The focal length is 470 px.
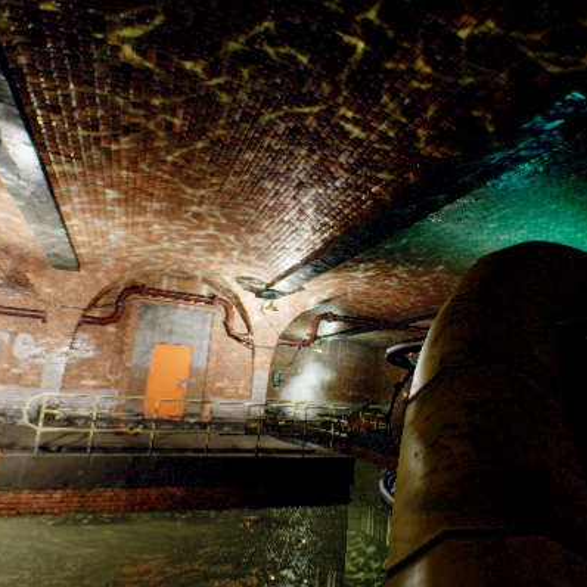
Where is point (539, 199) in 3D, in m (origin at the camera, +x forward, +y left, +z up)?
(6.77, -3.75, 1.44)

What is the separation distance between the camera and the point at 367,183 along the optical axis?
6.51m

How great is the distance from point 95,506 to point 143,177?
7548 millimetres

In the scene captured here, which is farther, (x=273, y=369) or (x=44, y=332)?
(x=273, y=369)

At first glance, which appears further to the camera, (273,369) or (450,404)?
(273,369)

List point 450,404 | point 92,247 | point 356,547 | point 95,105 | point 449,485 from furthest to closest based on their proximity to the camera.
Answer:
point 356,547 > point 92,247 > point 95,105 > point 450,404 > point 449,485

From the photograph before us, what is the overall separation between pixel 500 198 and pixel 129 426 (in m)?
11.2

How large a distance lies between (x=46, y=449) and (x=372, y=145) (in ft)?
33.8

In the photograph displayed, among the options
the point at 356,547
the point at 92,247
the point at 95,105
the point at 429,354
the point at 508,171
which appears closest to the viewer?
the point at 429,354

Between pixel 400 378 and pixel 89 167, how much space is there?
20053 millimetres

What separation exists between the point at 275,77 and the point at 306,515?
9.79 metres

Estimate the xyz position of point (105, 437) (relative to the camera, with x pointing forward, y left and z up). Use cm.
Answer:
(1278, 469, -368)

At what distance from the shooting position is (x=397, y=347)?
3.31 meters

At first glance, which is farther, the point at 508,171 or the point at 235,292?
the point at 235,292

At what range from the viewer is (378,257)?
1011cm

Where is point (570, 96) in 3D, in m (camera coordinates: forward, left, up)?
(3.84, -2.40, 1.72)

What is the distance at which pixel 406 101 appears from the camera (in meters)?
4.79

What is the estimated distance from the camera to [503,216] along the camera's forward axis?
296 inches

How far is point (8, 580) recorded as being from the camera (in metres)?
10.3

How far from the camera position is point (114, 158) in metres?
6.94

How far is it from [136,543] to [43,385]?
15.3ft

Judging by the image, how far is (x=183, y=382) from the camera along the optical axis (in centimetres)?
1407

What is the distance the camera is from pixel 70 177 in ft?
24.5
